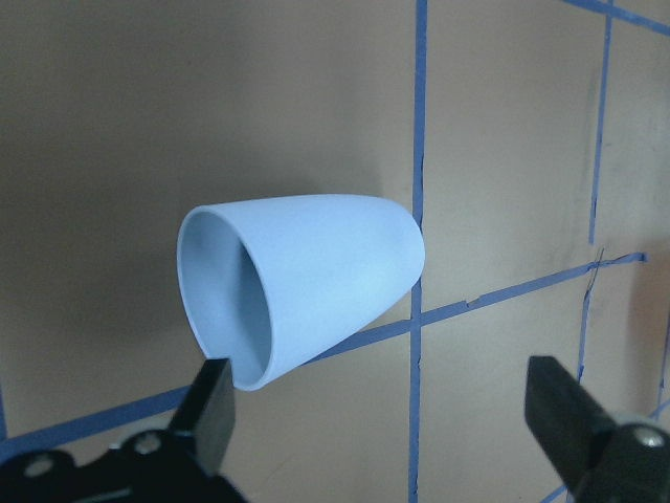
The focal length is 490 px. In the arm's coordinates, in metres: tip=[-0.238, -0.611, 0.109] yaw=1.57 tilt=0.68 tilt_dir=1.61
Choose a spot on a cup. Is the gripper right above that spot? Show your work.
Cup: at (285, 277)
Spot straight below the gripper: (308, 334)
Offset right in the picture ≈ -0.009 m
Offset up in the picture ≈ 0.025 m
Picture right, in the arm's axes = (cos(yaw), sin(yaw)) = (cos(1.57), sin(1.57)) = (0.001, 1.000)
Picture up, in the arm's axes = (-sin(yaw), cos(yaw)) = (-1.000, 0.001)
Move = offset right × picture right + offset up × picture up = -0.009 × (0.001, 1.000) + 0.025 × (-1.000, 0.001) = (-0.025, -0.009) m
Goal = tip + move = (-0.238, -0.611) + (-0.025, -0.009) = (-0.263, -0.620) m
Length of the move = √((-0.025)² + (-0.009)²) = 0.027 m
Lined up (within 0.02 m)? 0.027 ≥ 0.02, so no
